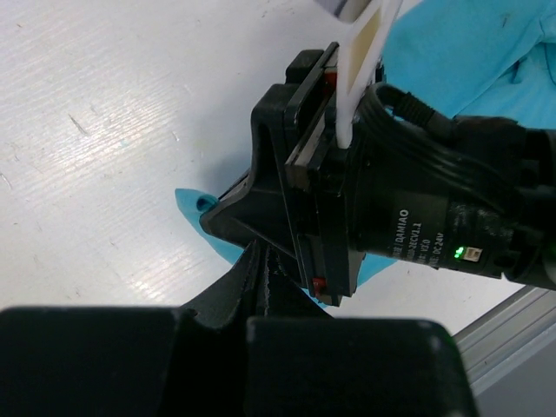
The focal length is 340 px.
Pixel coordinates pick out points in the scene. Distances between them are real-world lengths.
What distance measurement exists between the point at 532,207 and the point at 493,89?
26.9 cm

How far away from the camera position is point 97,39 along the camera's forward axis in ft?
0.781

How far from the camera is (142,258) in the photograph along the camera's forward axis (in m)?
0.282

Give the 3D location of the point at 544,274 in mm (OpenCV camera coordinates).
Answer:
(87, 21, 109)

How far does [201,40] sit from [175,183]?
0.111 m

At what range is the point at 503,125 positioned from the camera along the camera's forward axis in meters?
0.114

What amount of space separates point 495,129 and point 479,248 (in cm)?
4.0

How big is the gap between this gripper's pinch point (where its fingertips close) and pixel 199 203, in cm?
6.5

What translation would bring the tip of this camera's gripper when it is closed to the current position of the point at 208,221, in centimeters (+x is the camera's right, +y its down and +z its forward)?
(-3.3, -1.1, 4.2)

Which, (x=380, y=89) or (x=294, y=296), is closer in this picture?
(x=294, y=296)

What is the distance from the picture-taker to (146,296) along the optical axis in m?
0.291

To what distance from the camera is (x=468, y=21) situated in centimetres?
29.8

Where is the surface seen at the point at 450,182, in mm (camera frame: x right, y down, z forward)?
(52, -8, 102)

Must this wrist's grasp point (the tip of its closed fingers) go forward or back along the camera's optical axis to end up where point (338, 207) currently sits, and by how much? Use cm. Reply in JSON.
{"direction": "back", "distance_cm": 3.9}

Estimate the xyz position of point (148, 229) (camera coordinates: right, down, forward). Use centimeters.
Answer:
(-10.5, 1.6, 27.8)

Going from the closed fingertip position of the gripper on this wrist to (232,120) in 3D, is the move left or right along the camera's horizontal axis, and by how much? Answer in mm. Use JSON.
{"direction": "left", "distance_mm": 30}

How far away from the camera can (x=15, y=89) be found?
233 millimetres

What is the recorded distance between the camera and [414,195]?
0.376ft

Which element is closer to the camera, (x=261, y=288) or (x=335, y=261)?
(x=261, y=288)

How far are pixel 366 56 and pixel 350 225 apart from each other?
0.180 feet

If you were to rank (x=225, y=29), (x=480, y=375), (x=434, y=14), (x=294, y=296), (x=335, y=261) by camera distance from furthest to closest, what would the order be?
(x=480, y=375) > (x=434, y=14) > (x=225, y=29) > (x=335, y=261) > (x=294, y=296)

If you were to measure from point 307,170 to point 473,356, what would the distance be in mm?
424

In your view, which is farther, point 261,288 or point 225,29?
point 225,29

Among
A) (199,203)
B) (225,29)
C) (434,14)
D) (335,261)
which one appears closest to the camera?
(335,261)

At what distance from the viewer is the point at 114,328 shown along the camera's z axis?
0.107 ft

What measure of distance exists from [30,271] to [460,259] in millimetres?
297

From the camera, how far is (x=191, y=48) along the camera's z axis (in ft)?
0.834
